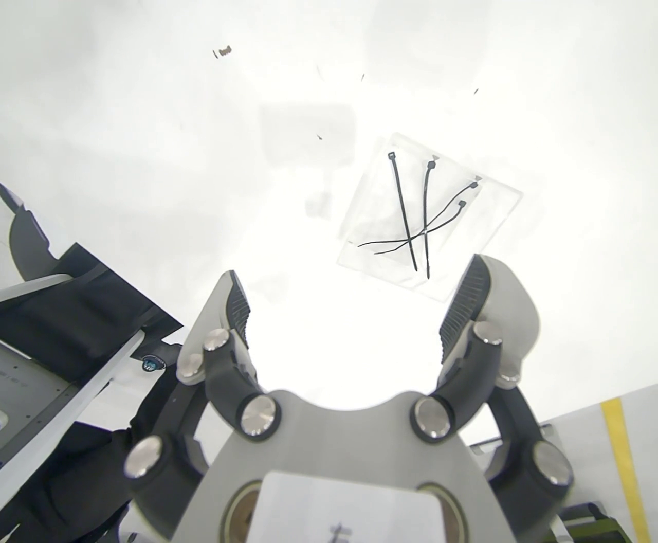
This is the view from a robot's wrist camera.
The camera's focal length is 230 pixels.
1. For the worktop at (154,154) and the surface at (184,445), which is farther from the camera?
The worktop at (154,154) is further.
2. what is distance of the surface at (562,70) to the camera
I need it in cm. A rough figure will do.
The surface at (562,70) sits about 15 cm away.
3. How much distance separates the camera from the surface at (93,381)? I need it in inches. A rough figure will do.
The surface at (93,381) sits about 16 in away.
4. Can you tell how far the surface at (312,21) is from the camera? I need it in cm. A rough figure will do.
Roughly 14 cm.
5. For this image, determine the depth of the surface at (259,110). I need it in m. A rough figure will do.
It's roughly 0.16 m from the lens.
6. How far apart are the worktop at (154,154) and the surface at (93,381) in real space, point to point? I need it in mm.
My estimate is 479 mm.
